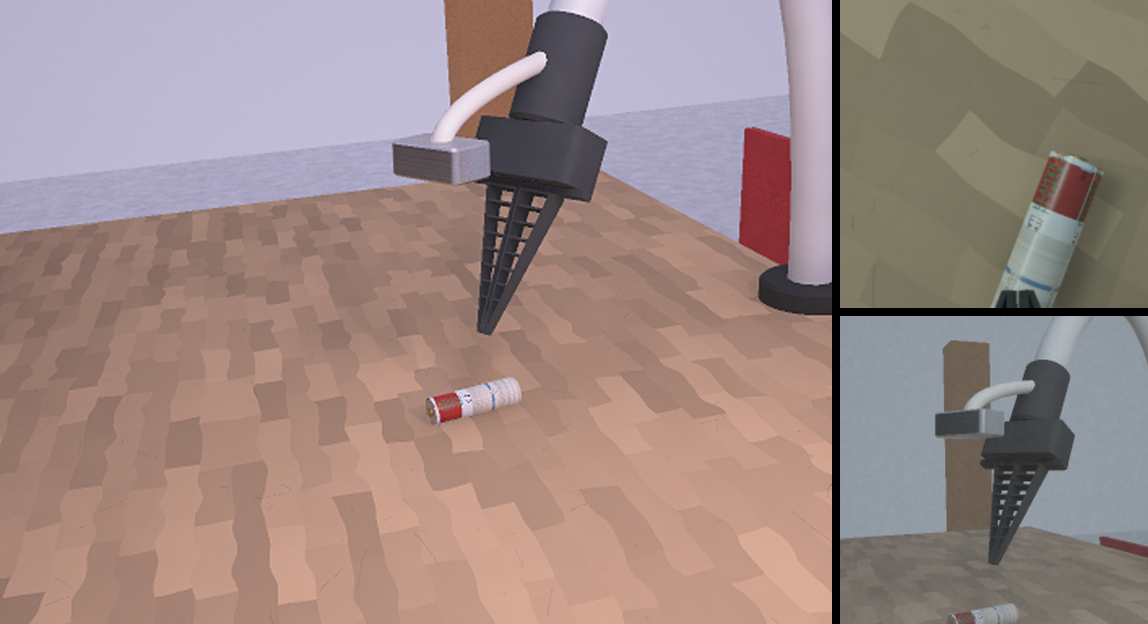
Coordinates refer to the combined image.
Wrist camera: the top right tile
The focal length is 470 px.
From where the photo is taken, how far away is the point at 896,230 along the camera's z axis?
0.188 metres

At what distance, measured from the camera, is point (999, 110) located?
0.188 m

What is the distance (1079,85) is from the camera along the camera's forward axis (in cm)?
18.7

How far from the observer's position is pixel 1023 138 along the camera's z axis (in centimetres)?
18.7

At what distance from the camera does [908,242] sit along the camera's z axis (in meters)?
0.188

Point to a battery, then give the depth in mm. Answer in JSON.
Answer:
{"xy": [1050, 232], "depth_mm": 165}

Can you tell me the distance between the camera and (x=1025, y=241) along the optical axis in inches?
6.63
